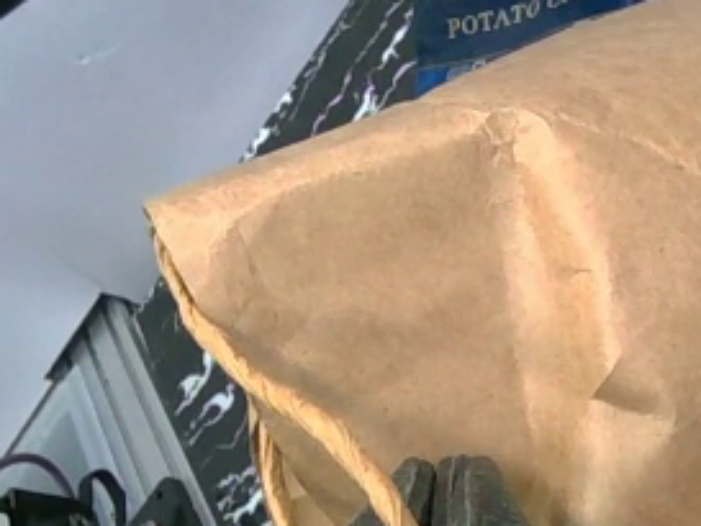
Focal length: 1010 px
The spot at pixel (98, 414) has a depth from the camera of 83.2 centimetres.
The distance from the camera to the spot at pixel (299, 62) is 79.2 centimetres.
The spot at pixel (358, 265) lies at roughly 14.8 centimetres from the camera.
